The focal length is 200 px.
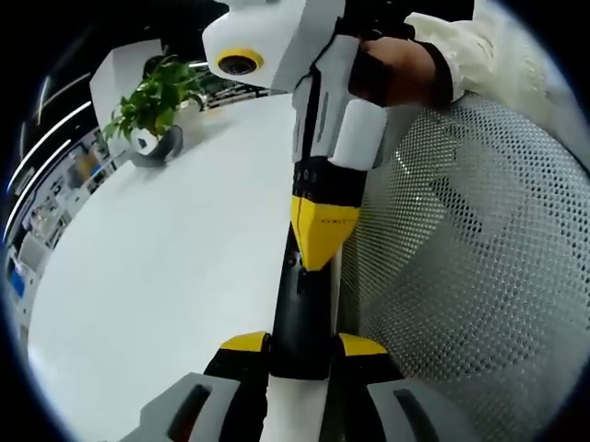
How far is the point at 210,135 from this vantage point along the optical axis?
49.6 centimetres

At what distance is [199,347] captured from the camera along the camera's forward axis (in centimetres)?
11.6

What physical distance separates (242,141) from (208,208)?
0.251 m

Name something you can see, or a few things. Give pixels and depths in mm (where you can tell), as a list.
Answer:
- leafy green potted plant [157, 106]
- black remote [304, 312]: 104 mm
- broad white table [157, 266]: 171 mm

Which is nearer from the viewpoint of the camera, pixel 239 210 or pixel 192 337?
pixel 192 337

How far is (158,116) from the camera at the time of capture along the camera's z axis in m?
0.349

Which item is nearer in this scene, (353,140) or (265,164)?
(353,140)

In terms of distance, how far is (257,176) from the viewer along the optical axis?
27.0cm

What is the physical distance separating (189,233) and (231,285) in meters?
0.101

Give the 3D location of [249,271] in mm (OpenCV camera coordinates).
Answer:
(-48, 29, 162)

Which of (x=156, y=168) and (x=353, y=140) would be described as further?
(x=156, y=168)

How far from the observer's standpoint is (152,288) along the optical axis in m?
0.152

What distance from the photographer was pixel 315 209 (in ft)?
0.277

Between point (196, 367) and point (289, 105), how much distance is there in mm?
876

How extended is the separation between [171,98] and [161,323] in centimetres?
56.7

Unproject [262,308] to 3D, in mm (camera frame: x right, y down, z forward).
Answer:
(-33, 54, 138)

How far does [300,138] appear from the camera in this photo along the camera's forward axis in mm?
105

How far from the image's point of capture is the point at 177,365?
104 mm
